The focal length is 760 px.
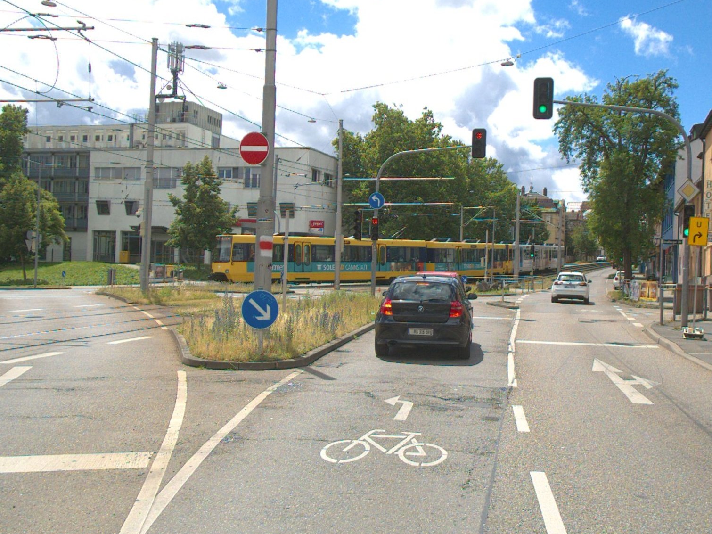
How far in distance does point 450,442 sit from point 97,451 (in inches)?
121

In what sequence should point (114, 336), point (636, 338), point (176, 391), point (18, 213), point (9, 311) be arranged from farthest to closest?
1. point (18, 213)
2. point (9, 311)
3. point (636, 338)
4. point (114, 336)
5. point (176, 391)

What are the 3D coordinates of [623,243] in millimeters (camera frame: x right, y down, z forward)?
(16061, -1363, 45054)

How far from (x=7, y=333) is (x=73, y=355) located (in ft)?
16.3

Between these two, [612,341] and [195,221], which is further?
[195,221]

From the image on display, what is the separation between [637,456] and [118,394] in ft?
19.7

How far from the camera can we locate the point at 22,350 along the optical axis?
13.9 m

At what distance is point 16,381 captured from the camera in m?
10.6

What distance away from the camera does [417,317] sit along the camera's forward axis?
42.6 ft

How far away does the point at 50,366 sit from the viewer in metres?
11.8

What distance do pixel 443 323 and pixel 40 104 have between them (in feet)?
37.0

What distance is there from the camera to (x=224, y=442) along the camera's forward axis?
6849 millimetres

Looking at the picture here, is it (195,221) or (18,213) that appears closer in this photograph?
(18,213)

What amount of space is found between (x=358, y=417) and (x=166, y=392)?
2.80 m

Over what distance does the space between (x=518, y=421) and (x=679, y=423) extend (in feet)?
5.47

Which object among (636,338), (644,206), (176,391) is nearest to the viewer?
(176,391)

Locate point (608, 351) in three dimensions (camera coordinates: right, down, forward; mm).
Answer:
(5051, 1610, 15023)

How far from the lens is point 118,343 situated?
49.2 ft

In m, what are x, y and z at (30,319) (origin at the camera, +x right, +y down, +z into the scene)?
(-8.73, 1.35, 20.90)

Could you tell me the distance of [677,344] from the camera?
15.4m

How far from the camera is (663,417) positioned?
815 centimetres

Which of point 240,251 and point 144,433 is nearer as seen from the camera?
point 144,433

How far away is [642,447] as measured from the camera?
665 centimetres
